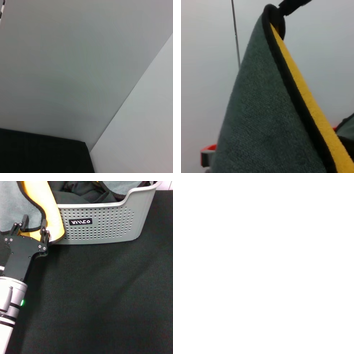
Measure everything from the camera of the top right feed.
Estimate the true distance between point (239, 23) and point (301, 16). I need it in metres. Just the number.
0.160
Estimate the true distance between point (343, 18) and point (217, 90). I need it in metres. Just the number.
0.374
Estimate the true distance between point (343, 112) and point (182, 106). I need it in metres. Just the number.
0.366
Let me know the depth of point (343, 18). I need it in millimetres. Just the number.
580
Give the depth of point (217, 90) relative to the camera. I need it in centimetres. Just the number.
47.2
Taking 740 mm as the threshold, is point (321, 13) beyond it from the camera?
No.
